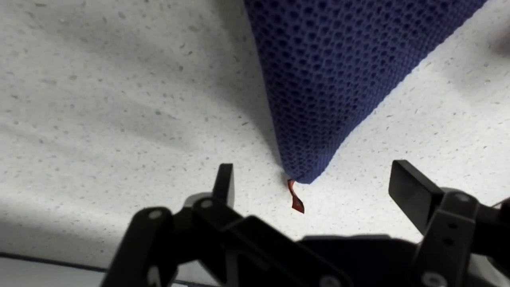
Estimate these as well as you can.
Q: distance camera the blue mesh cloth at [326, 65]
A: About 13.4 cm
